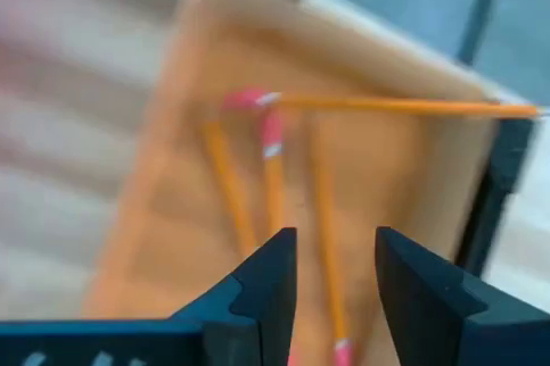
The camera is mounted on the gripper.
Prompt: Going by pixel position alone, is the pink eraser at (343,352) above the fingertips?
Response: No.

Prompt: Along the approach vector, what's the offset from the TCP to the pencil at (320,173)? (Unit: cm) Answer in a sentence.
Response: Along the tool axis, the pencil at (320,173) sits beyond the tool tip by 15.4 centimeters.

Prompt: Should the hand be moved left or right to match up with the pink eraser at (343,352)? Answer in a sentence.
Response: In the photo, the pink eraser at (343,352) is found to the right of the gripper.

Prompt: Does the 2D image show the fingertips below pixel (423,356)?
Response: No.

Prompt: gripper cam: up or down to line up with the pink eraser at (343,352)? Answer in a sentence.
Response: Seen from the hand camera, aiming at the pink eraser at (343,352) calls for a shift down.

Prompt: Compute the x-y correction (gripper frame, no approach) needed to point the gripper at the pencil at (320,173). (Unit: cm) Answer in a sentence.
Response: In the tool frame, pointing the fingers straight at the pencil at (320,173) calls for a shift of 0.1 centimeters to the left and 3.3 centimeters down.

